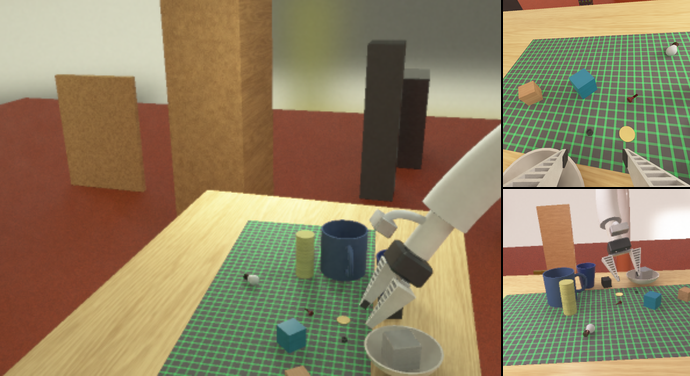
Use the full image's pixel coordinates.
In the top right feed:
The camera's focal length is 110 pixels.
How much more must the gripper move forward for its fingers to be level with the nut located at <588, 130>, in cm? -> 5.2
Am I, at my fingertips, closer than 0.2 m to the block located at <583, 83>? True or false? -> True
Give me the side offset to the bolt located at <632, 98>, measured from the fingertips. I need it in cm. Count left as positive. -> -6.3
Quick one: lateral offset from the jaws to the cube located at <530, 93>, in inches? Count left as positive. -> 4.6
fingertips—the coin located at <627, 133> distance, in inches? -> 2.5
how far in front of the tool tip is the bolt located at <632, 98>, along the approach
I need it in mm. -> 68
